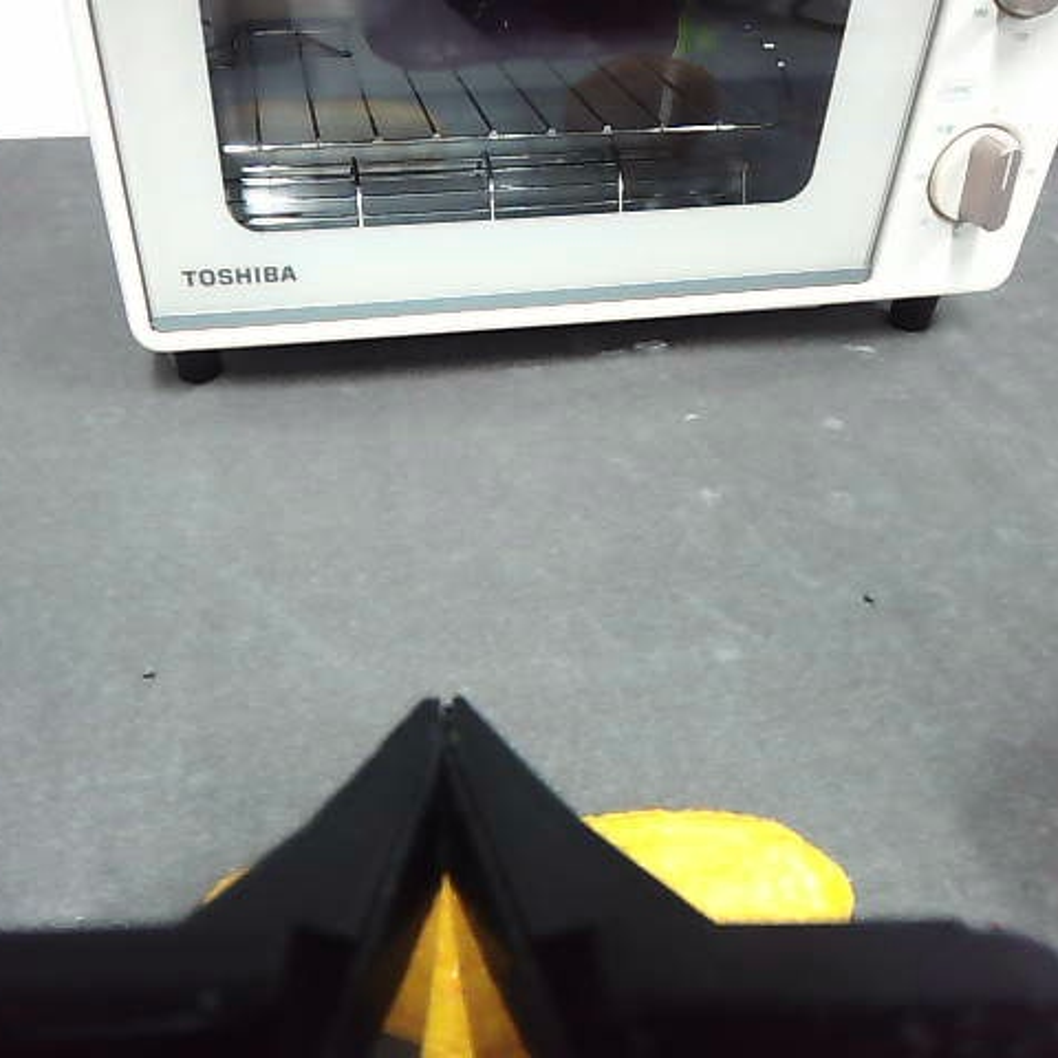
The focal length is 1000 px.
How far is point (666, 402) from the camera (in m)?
0.41
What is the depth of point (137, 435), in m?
0.39
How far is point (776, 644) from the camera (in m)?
0.30
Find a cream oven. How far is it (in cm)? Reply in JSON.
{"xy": [642, 159], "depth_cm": 37.8}
